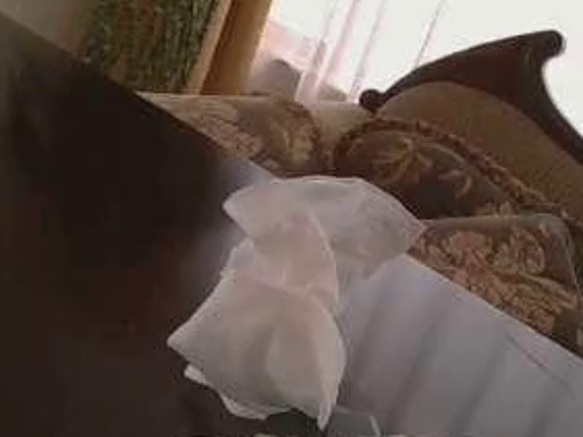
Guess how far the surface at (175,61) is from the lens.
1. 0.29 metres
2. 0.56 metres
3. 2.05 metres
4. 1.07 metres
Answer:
3
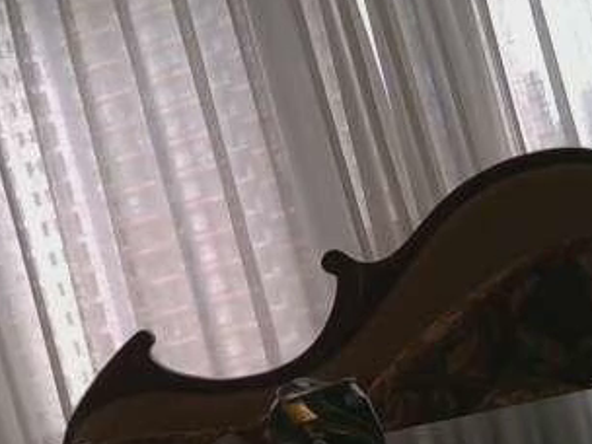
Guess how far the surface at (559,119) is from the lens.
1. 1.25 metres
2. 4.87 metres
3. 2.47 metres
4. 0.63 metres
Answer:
3
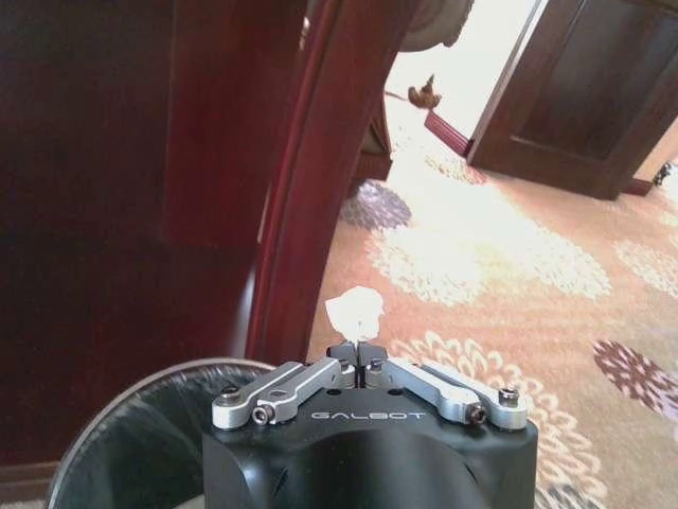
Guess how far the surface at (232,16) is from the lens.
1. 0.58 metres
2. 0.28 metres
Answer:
1
